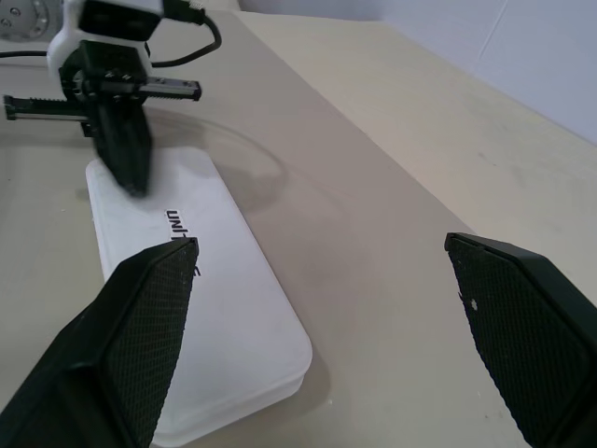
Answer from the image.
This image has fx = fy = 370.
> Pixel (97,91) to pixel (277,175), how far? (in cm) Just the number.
16.6
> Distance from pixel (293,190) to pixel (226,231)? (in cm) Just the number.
9.8
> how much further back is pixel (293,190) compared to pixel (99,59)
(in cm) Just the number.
9.9
